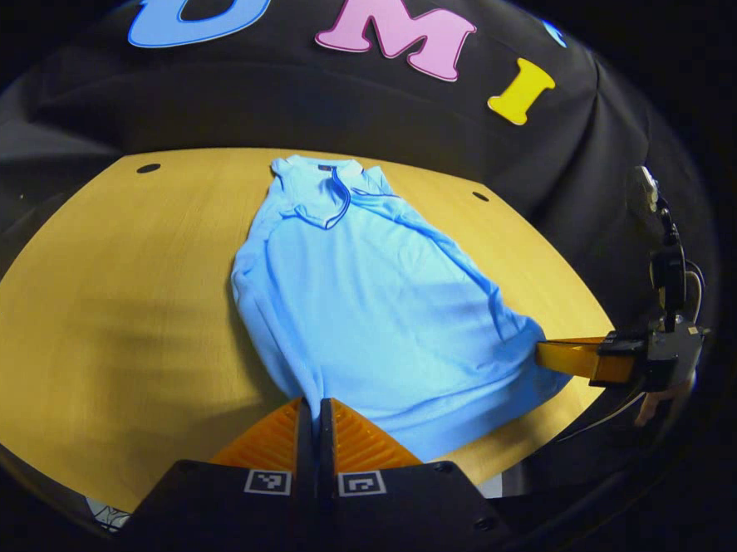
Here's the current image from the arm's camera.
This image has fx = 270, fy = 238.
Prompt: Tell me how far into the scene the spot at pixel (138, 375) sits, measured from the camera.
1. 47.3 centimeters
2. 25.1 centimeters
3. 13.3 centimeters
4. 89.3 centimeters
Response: 3

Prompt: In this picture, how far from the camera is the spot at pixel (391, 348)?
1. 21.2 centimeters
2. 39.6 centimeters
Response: 1

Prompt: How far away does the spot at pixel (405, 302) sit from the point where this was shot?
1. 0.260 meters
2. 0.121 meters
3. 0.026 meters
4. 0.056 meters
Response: 1

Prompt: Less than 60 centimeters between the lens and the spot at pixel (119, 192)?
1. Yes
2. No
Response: 1

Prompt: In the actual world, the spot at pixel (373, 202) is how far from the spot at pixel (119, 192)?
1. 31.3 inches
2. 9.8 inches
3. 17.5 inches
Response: 3

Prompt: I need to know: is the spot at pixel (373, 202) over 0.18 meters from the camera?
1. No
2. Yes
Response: 2

